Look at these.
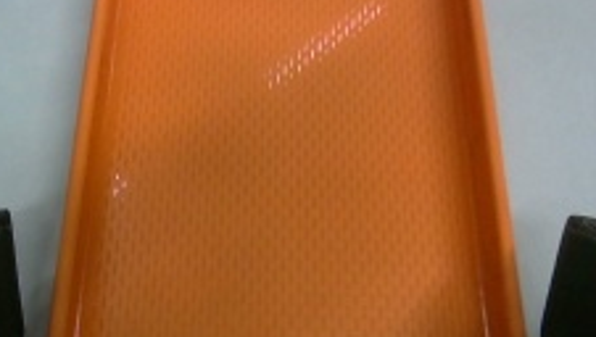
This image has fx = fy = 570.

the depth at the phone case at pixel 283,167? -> 111mm.
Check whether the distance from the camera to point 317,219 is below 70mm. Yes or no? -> No.
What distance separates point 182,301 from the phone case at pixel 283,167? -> 32mm.
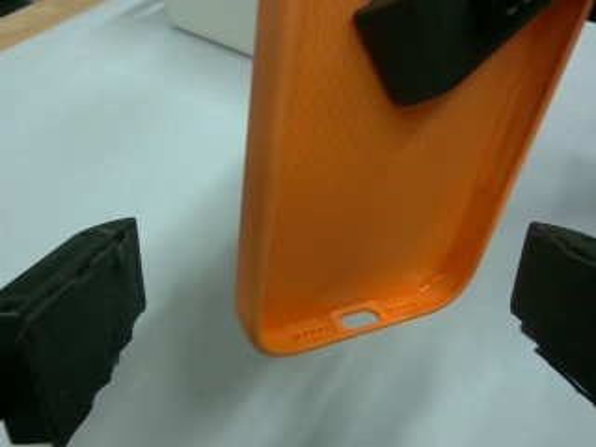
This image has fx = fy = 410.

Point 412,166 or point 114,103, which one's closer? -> Point 412,166.
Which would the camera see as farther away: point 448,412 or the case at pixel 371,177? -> Point 448,412.
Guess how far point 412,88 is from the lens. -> 71mm.
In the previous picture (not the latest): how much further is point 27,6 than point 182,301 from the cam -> 24mm.
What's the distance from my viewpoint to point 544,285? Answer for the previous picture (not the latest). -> 110mm.
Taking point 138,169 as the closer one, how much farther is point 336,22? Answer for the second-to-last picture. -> 20mm.
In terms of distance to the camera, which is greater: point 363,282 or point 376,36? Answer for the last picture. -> Point 363,282.
